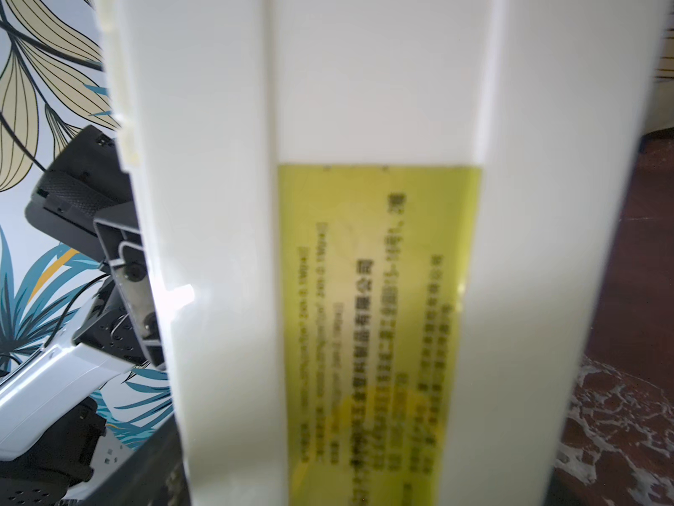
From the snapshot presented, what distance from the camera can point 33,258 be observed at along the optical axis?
1.693ft

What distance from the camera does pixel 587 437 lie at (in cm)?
23.6

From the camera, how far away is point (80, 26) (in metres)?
0.460

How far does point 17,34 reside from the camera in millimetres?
435

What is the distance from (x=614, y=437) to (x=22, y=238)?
85.1 cm

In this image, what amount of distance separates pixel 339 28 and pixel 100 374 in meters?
0.310

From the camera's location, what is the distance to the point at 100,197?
0.168 metres

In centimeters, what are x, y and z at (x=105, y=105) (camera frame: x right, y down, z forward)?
(-41.9, -24.8, 49.6)

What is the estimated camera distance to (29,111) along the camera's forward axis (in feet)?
1.523

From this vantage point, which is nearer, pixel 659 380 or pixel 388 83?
pixel 388 83

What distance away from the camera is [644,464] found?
21.0cm

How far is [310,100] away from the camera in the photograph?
0.045 meters

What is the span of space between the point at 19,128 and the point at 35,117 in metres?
0.031

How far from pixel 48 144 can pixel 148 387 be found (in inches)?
22.91

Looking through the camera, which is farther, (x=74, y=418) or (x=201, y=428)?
(x=74, y=418)

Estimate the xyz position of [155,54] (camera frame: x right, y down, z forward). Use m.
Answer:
(-0.028, -0.029, 0.043)

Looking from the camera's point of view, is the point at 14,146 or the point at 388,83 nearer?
the point at 388,83

